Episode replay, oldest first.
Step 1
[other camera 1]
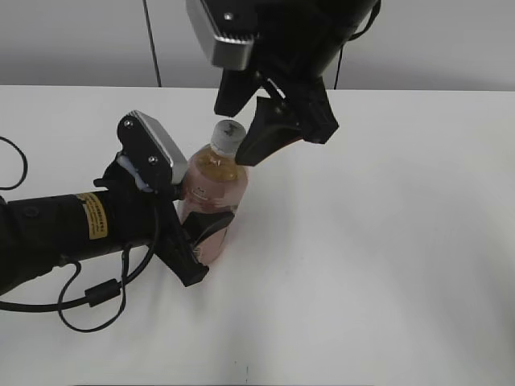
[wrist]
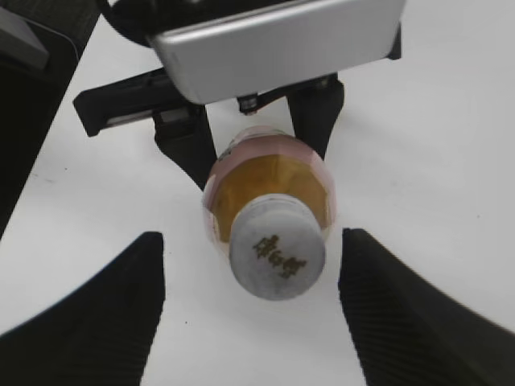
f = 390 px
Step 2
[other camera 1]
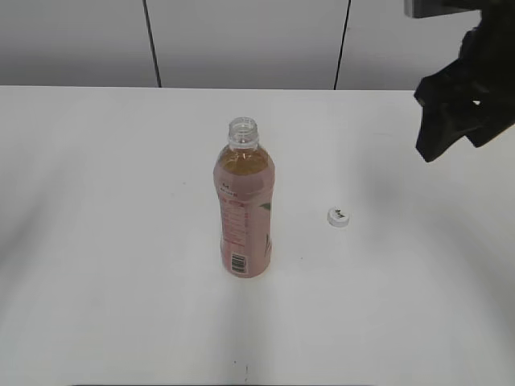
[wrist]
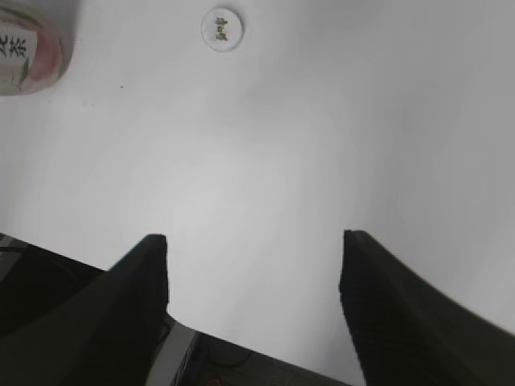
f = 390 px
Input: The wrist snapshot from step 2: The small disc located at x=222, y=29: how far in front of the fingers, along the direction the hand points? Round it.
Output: ~20 centimeters
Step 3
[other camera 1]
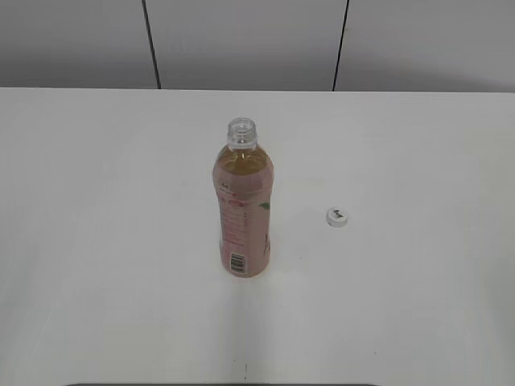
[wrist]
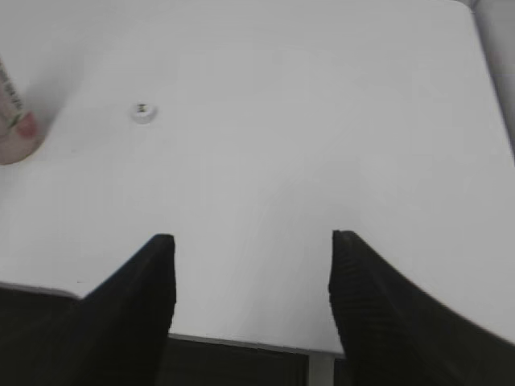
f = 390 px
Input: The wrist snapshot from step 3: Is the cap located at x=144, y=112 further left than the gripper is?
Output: yes
